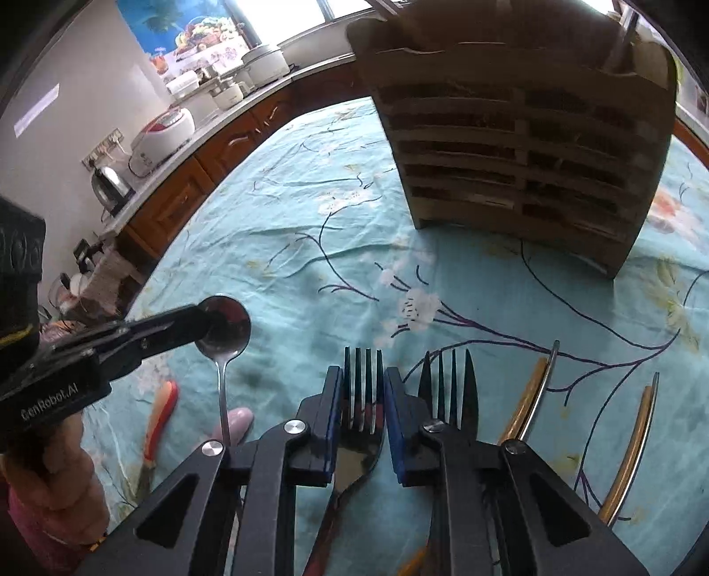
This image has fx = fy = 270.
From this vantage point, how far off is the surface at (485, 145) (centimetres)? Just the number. 10.3
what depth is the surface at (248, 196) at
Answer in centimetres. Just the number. 29.8
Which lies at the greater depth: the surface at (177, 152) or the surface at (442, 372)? surface at (177, 152)
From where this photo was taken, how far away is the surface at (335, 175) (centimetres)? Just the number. 25.1
